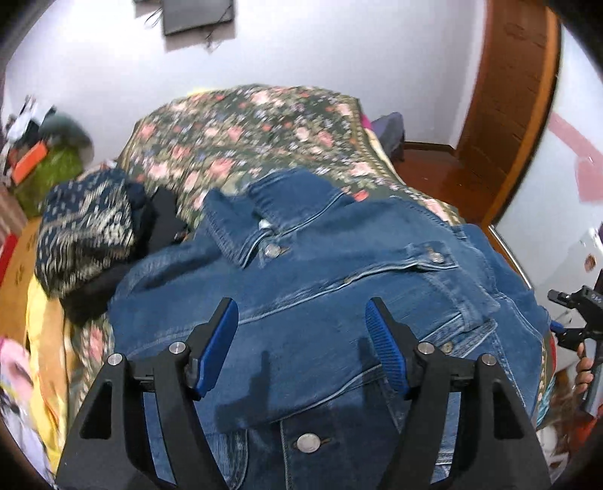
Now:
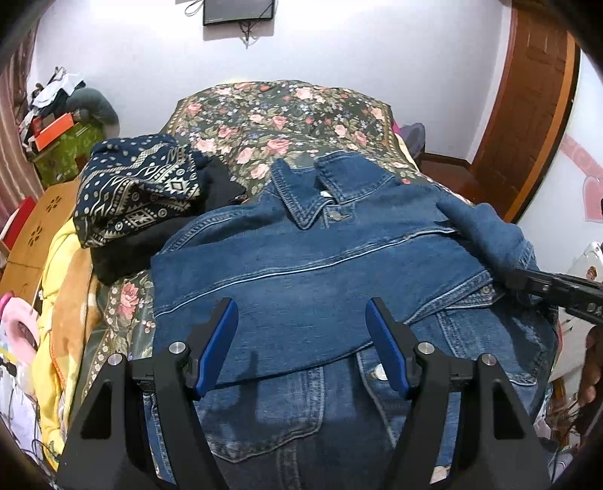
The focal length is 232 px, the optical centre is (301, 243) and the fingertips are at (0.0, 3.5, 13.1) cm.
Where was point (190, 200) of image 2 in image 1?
[129, 247]
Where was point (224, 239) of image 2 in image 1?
[165, 284]
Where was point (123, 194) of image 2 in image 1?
[68, 250]
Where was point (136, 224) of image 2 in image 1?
[86, 276]
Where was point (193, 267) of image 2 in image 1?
[141, 314]
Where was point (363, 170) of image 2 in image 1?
[305, 191]
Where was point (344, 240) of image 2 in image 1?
[277, 284]
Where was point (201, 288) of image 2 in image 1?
[150, 337]
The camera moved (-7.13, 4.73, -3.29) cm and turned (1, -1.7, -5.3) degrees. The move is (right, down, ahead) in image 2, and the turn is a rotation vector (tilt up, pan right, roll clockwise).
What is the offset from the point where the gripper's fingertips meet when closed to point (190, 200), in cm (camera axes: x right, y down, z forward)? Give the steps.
Match in image 1: (129, 247)
Lens distortion: too large to triangulate
Depth ≈ 29.0 cm
Right of the camera ≈ -15.4 cm
Down from the camera ≈ -5.9 cm
Offset = (right, down, depth) − fingertips = (-15.4, -5.9, 29.0) − (0.0, 3.5, 13.1) = (-15.4, -9.4, 15.9) cm
Is that point where the fingertips would close? no
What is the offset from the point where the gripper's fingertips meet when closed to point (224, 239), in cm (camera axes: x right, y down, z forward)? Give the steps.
Match in image 1: (165, 284)
Lens distortion: too large to triangulate
Depth ≈ 29.4 cm
Right of the camera ≈ -10.2 cm
Down from the camera ≈ -0.5 cm
Offset = (right, down, depth) − fingertips = (-10.2, -0.5, 29.4) − (0.0, 3.5, 13.1) = (-10.2, -4.0, 16.3) cm
Is that point where the fingertips would close? no
